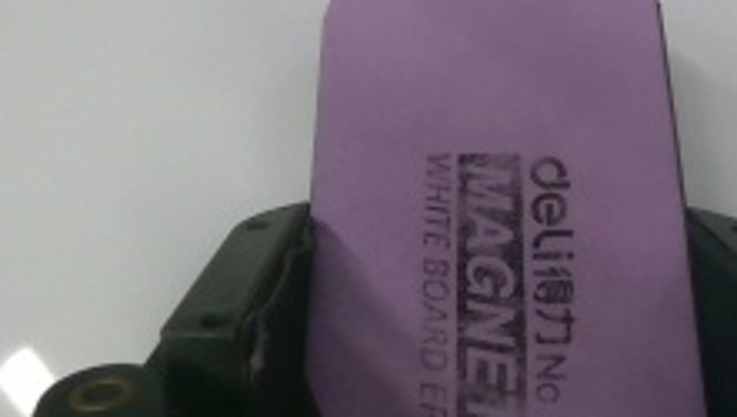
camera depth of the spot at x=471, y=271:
8.2 cm.
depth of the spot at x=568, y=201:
8.3 cm.
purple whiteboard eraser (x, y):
x=498, y=278
